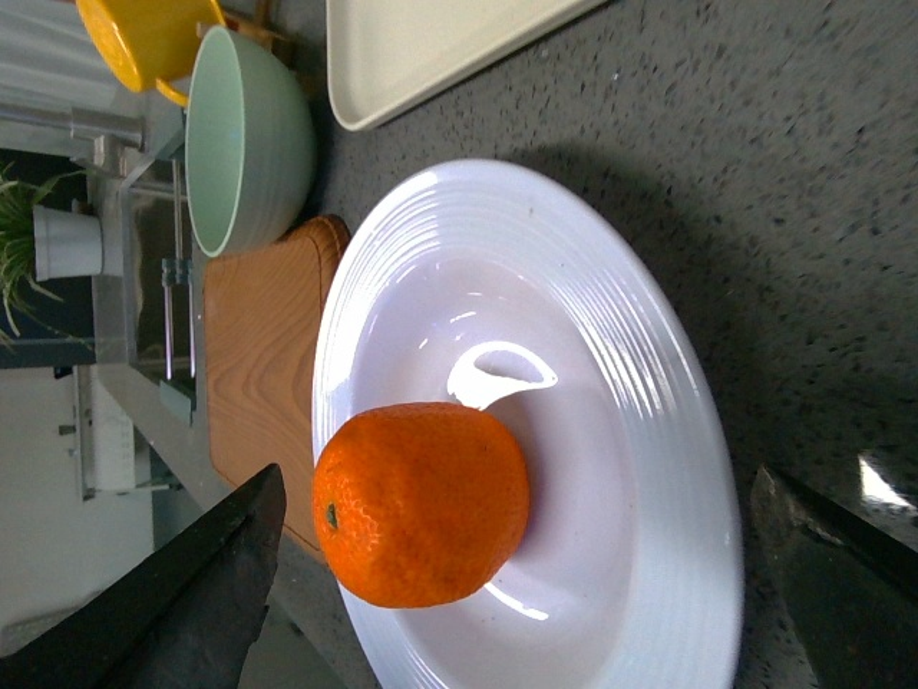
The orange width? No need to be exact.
0.07 metres
